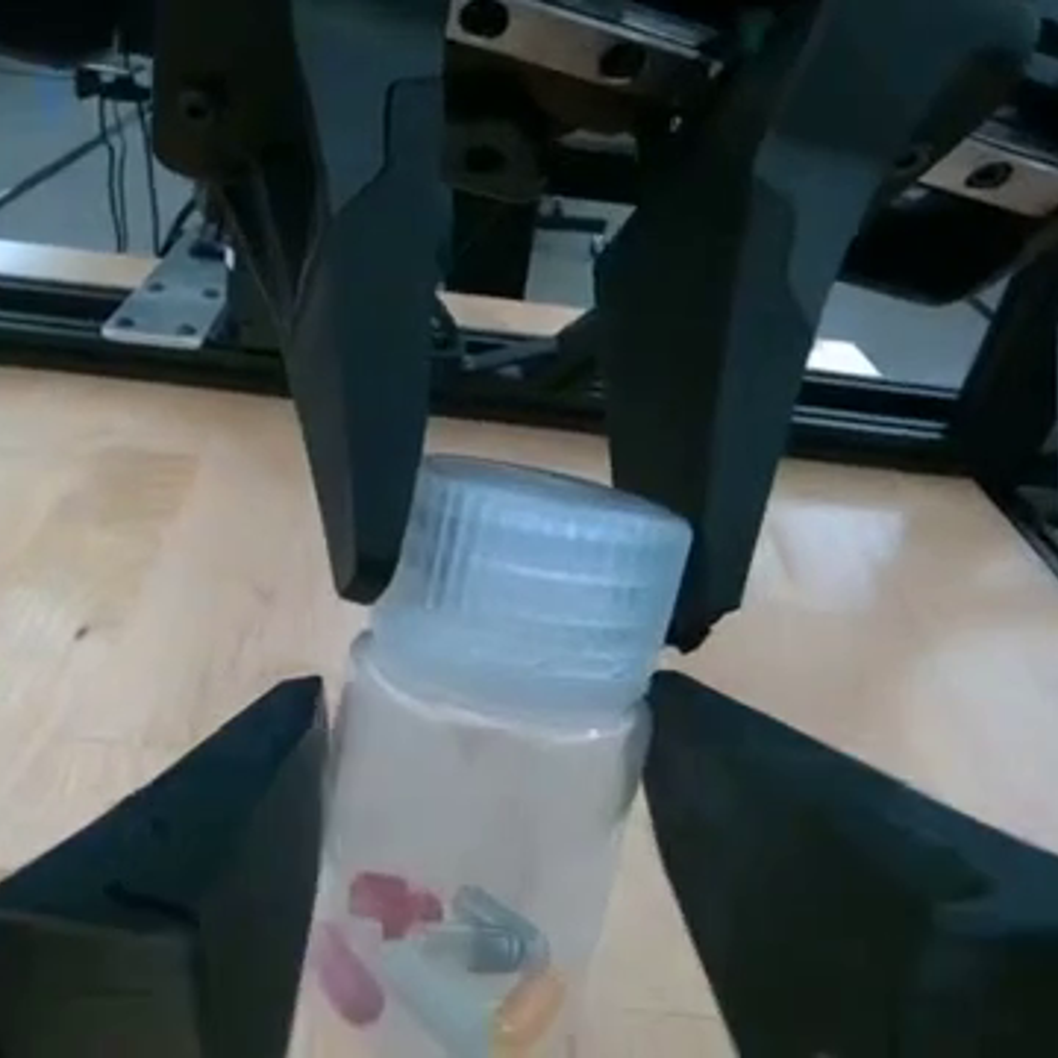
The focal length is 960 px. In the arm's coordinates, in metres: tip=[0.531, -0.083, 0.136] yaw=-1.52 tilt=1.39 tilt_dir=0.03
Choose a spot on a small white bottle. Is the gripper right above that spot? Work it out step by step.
Small white bottle: at (501, 662)
Where the gripper would land: (483, 704)
Error right in the picture ~ -0.002 m
Error up in the picture ~ -0.011 m (as if seen from straight overhead; perspective puts the point's pixel above the landing spot)
Picture right, in the arm's axes = (cos(yaw), sin(yaw)) = (cos(-1.52), sin(-1.52)) = (0.051, -0.999)
Picture up, in the arm's axes = (-sin(yaw), cos(yaw)) = (0.999, 0.051)
Move = error right * picture right + error up * picture up = -0.002 * (0.051, -0.999) + (-0.011) * (0.999, 0.051) = (-0.011, 0.001) m
New position = tip + move = (0.531, -0.083) + (-0.011, 0.001) = (0.520, -0.082) m
Distance to move = sqrt((-0.011)**2 + 0.001**2) = 0.011 m
Lined up (within 0.02 m)? 0.011 < 0.02, so yes
